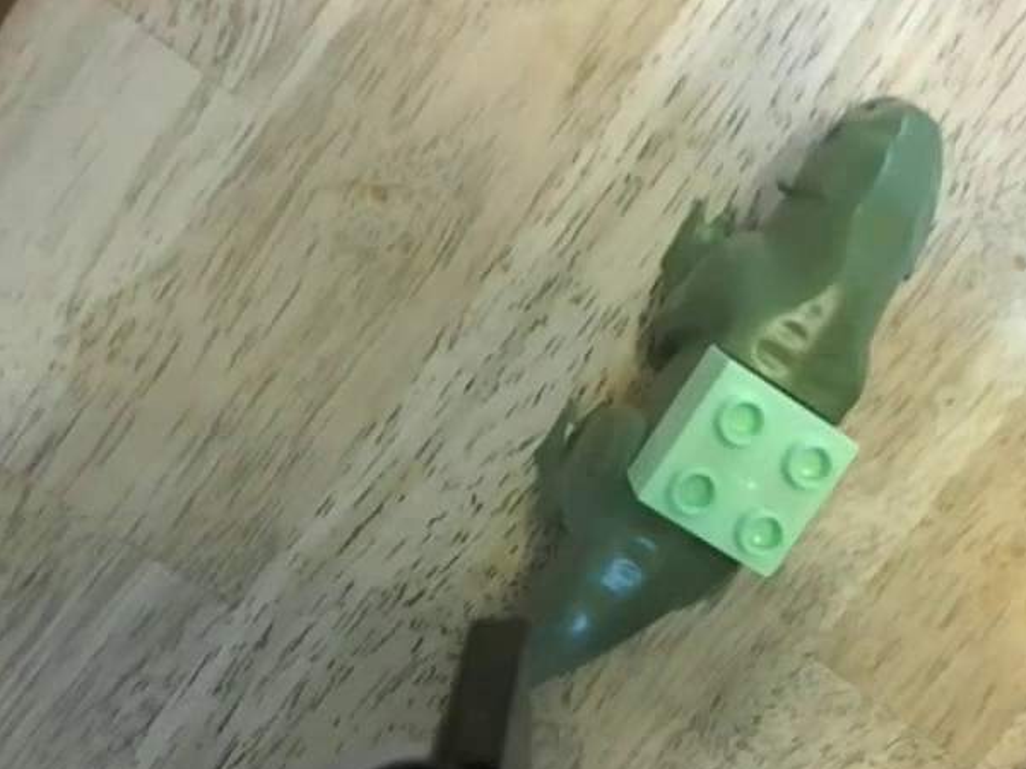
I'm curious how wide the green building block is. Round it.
Something like 4 centimetres.
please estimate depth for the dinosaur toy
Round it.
25 centimetres.
